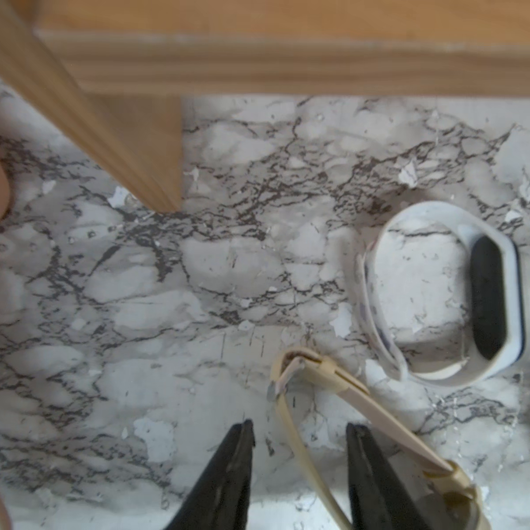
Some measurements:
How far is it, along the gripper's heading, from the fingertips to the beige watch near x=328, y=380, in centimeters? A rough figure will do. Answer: 2
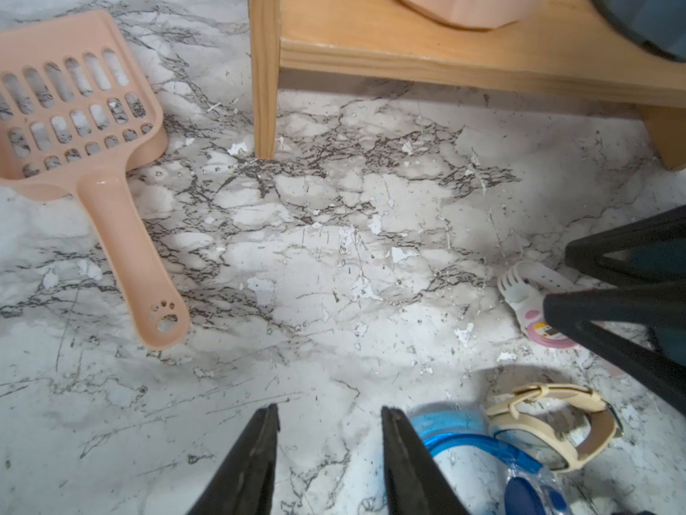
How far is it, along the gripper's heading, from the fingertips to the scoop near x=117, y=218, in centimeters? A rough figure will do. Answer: 8
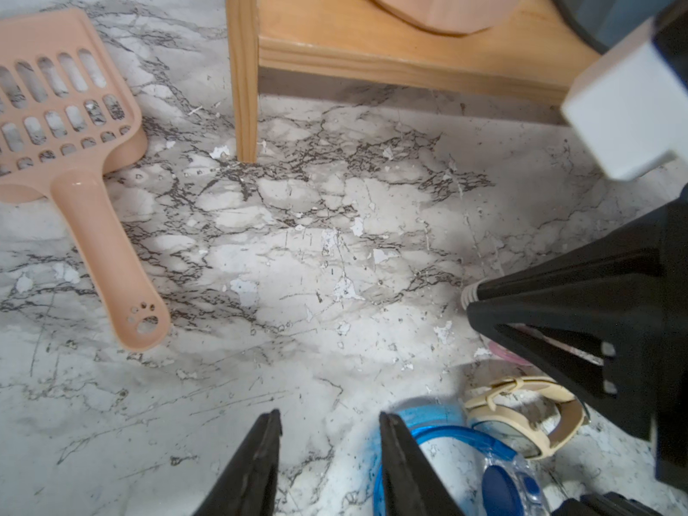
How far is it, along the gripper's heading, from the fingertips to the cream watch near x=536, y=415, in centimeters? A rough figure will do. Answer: 6
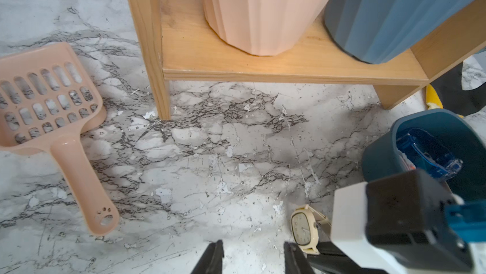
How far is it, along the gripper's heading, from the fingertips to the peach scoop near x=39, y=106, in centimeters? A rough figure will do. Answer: 13
